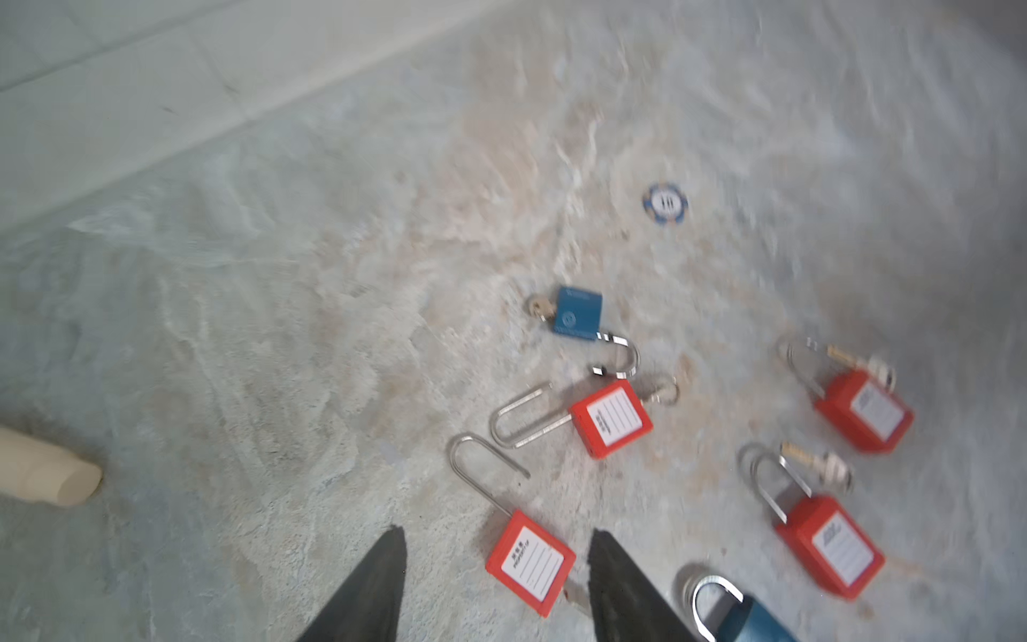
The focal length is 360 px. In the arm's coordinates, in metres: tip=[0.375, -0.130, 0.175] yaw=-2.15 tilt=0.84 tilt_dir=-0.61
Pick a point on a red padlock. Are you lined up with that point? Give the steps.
Red padlock: at (530, 560)
Spot straight below the gripper: (485, 513)
Gap right in the image ≈ 0.028 m
Gap up in the image ≈ -0.024 m
Image right, in the arm's axes = (cos(yaw), sin(yaw)) = (cos(-2.15), sin(-2.15)) = (-0.547, -0.837)
Image up, in the arm's axes = (-sin(yaw), cos(yaw)) = (0.837, -0.547)
Move = gap right × image right + gap up × image up = 0.028 × (-0.547, -0.837) + (-0.024) × (0.837, -0.547) = (-0.035, -0.010) m
Goal = tip + move = (0.375, -0.130) + (-0.035, -0.010) = (0.340, -0.140) m
Length of the move = √((-0.035)² + (-0.010)²) = 0.036 m
Lined up (within 0.02 m)? 0.036 ≥ 0.02, so no
